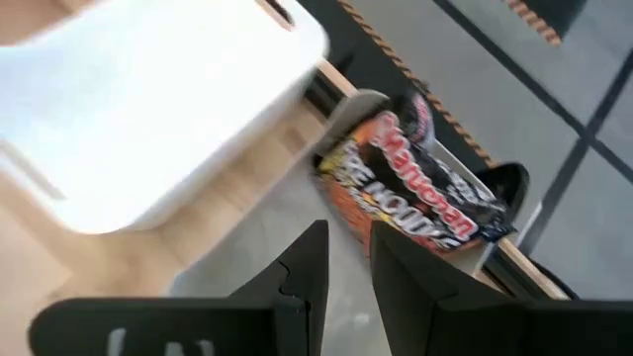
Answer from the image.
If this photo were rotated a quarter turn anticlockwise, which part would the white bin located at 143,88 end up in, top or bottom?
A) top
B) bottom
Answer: B
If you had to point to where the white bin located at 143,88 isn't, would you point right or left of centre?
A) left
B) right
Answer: B
